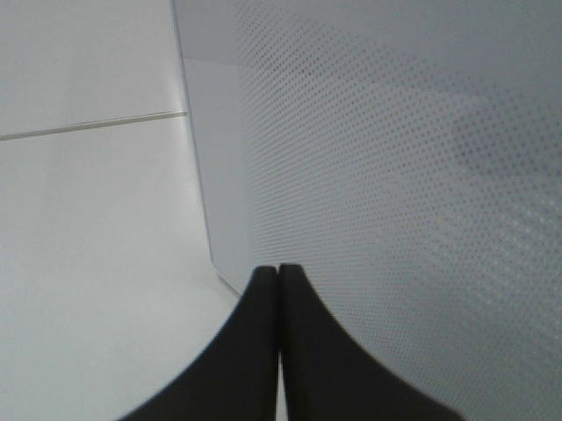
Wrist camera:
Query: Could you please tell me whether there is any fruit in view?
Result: No, there isn't any.
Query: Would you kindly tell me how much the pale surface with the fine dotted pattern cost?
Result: Sorry, I can't tell its price.
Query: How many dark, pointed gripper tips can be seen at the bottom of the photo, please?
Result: There are two dark gripper tips at the bottom.
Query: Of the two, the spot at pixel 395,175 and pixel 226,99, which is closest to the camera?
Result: the spot at pixel 395,175
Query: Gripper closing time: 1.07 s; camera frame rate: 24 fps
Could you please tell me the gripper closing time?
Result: It is 1.07 s.
